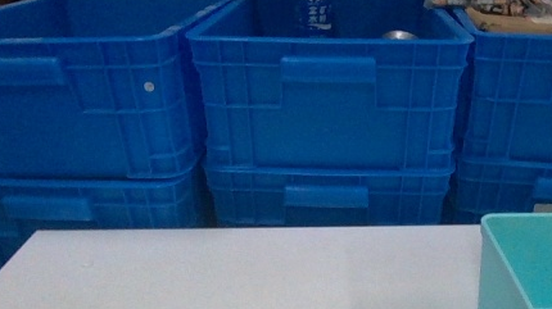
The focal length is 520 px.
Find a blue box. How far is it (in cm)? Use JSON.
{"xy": [362, 100], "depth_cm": 58.4}
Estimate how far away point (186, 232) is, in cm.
60.2
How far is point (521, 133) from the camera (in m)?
0.642
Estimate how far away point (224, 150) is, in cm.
61.9
